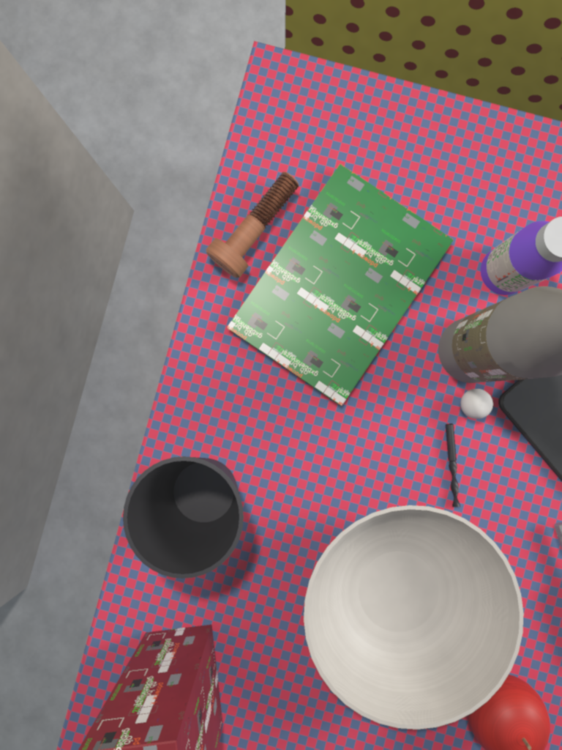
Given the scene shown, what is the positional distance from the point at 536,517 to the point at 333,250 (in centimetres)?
30.2

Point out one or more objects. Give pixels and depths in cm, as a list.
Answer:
- bottle (525, 258): 41.4 cm
- bowl (413, 617): 47.6 cm

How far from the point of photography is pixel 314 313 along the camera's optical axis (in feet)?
1.575

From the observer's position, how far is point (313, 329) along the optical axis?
0.479 metres

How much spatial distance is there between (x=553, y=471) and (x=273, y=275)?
30.7 cm

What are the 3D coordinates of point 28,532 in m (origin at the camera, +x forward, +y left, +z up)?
(1.124, 0.529, -0.330)

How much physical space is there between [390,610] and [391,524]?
82 mm

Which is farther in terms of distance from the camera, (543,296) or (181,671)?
(181,671)

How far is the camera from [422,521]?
1.498ft

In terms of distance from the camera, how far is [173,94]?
1247 mm

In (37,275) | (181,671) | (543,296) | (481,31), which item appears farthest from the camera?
(37,275)

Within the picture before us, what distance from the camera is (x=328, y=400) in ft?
1.602

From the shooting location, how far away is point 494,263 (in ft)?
1.512

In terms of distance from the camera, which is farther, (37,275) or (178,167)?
(178,167)

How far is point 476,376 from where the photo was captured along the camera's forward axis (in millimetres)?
433

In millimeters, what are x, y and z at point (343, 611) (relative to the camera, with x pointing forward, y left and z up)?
(470, -55, -207)

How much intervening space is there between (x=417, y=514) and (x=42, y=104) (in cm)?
74.9

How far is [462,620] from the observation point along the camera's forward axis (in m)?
0.466
